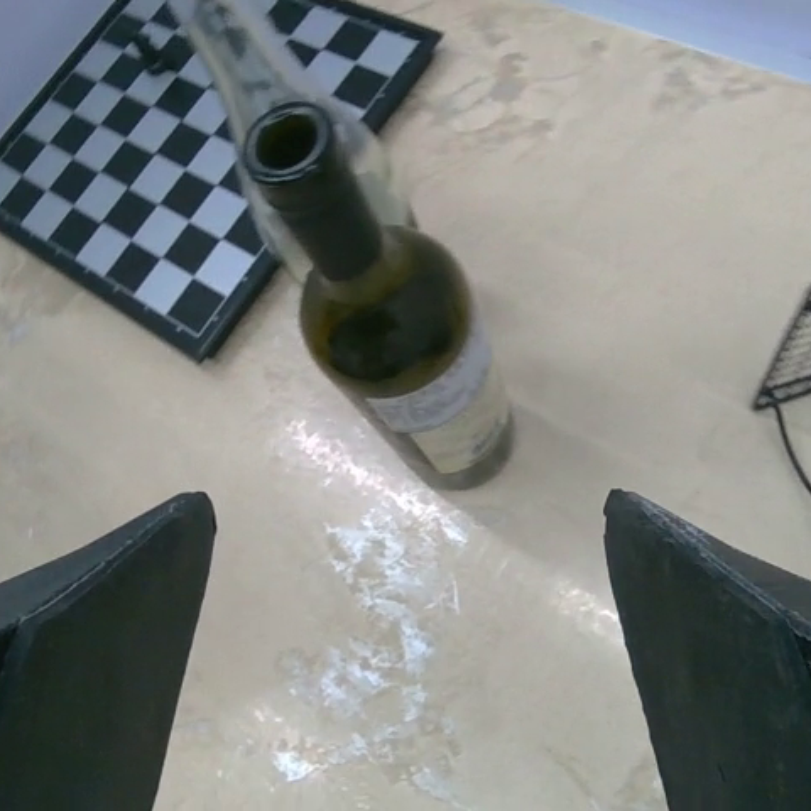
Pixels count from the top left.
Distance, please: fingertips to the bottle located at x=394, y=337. about 14.7 centimetres
